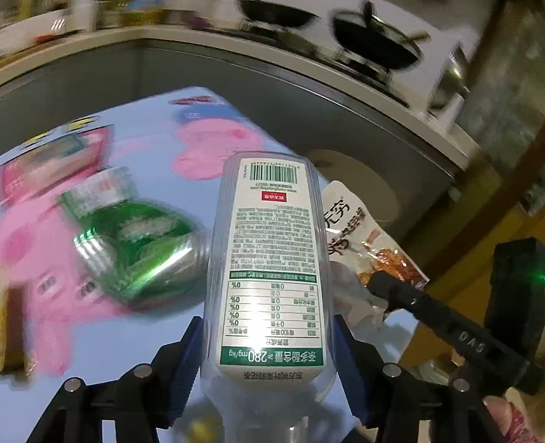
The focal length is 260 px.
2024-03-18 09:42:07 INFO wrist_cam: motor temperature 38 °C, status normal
> I need to know if the spot at (137,243) is closer than 9 inches to the camera. (Y/N)
Y.
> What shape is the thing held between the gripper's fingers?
It is a tall, rounded cylinder like a bottle.
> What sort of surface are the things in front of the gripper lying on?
A patterned, multicoloured tabletop or cloth
> Is the point at (439,182) less than 10 inches out from the lens? (Y/N)
N.
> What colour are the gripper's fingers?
Black
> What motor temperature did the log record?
38 °C
